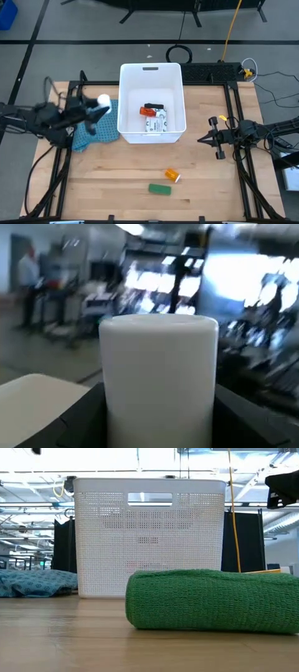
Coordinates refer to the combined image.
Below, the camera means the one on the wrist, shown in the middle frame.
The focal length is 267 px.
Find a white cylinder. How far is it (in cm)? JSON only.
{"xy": [157, 391], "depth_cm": 7.9}
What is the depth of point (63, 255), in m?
4.103
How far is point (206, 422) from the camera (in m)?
0.087
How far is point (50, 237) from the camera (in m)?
4.050
